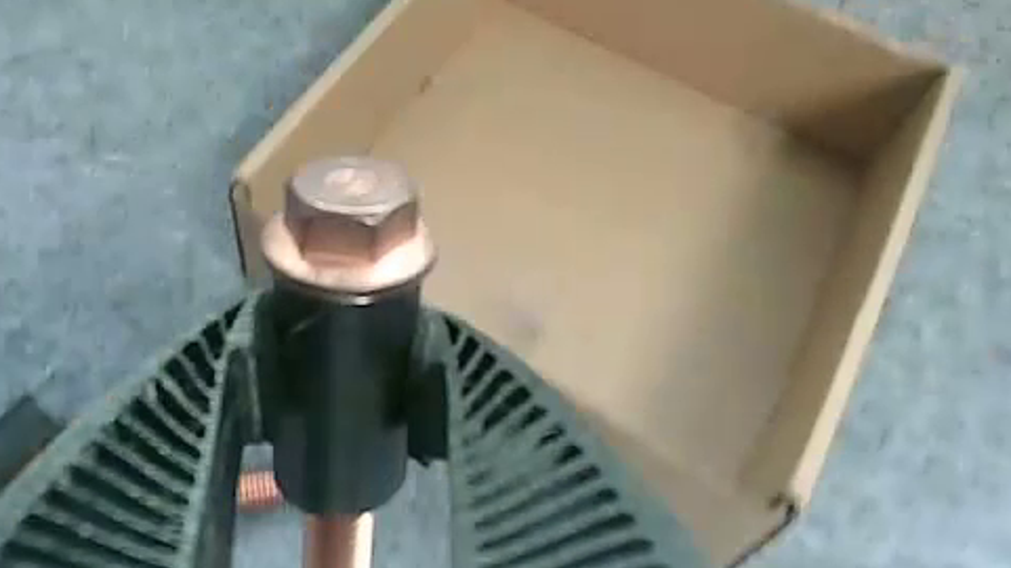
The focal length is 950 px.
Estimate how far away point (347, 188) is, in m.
0.11
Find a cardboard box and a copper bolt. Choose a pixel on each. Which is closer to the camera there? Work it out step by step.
Cardboard box: pixel (671, 163), depth ≈ 31.2 cm
Copper bolt: pixel (339, 541), depth ≈ 12.5 cm
Depths: 12.5 < 31.2
Closer to the camera: copper bolt
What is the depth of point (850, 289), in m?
0.25
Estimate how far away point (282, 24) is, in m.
0.35
